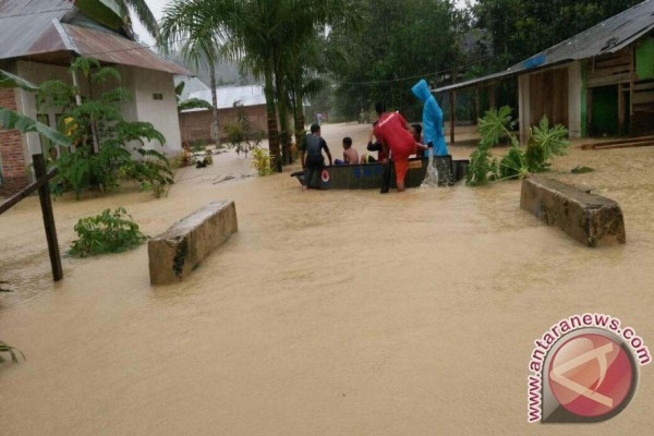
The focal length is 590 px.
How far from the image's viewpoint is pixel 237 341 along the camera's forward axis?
158 inches

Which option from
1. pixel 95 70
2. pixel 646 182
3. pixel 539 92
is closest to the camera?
pixel 646 182

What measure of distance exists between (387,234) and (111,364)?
3.82 metres

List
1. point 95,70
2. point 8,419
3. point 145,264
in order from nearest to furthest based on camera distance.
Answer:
point 8,419 → point 145,264 → point 95,70

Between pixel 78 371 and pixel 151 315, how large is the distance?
3.33 ft

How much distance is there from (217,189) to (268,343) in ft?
33.9

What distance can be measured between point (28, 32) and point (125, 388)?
14.3 m

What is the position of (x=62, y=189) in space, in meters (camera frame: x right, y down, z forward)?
(-6.51, -0.69, 14.55)

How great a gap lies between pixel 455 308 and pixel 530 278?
906 mm

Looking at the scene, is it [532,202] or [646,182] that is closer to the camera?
[532,202]

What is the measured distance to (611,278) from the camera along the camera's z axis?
179 inches

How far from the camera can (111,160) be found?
45.5ft

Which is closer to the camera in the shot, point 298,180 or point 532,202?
point 532,202

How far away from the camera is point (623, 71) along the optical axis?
53.1 ft

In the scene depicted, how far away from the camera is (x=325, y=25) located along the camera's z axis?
1602 cm

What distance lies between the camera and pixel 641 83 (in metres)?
16.1

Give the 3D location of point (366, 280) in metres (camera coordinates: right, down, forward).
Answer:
(0.34, 0.54, 5.11)

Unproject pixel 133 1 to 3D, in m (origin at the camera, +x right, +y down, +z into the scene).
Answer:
(-7.98, -8.93, 24.44)

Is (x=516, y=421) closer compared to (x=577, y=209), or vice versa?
(x=516, y=421)

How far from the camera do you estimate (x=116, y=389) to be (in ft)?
11.3

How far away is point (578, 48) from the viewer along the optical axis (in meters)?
17.9

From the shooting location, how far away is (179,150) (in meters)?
22.7

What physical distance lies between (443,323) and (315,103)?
62.7 meters
